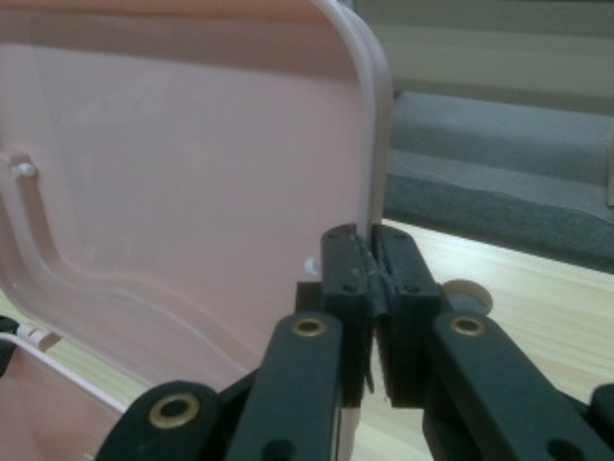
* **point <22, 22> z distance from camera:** 19.4 cm
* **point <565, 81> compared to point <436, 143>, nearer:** point <565, 81>
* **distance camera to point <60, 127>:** 20.2 cm
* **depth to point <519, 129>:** 185.0 cm
